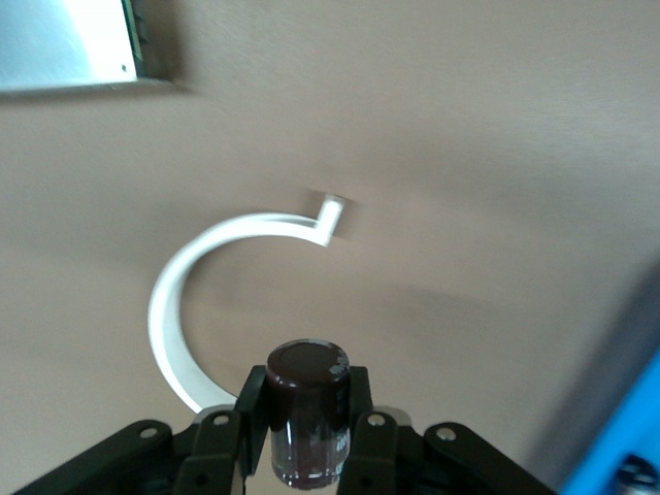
I need to know if the curved white plastic clip at (166, 309) is closer than 590mm to the camera. Answer yes or no. It may not be in the frame, in which case answer "can't see it".
Yes
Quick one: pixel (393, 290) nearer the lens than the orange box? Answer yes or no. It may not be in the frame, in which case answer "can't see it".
can't see it
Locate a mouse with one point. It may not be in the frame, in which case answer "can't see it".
can't see it
What's the depth of the dark brown capacitor in this frame? It may not be in the frame, in which case answer "can't see it".
138mm
